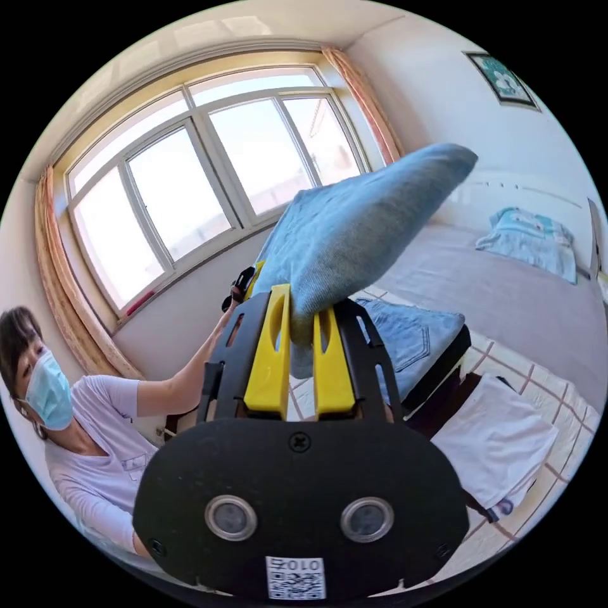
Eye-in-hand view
- Does the point at (x=173, y=282) fall at a range of less than 2000 millimetres from the camera?
[a] No
[b] Yes
- [b] Yes
- Does the point at (x=226, y=221) fall at a range of less than 700 millimetres from the camera?
[a] No
[b] Yes
- [a] No
- Does the point at (x=266, y=166) fall at a range of less than 830 millimetres from the camera?
[a] Yes
[b] No
- [b] No
- Does the point at (x=164, y=207) fall at a range of less than 2100 millimetres from the camera?
[a] No
[b] Yes
- [b] Yes
- Does the point at (x=359, y=355) fall at a range of less than 100 millimetres from the camera?
[a] No
[b] Yes
- [b] Yes
- Does the point at (x=149, y=255) fall at a range of less than 1700 millimetres from the camera?
[a] Yes
[b] No
- [a] Yes
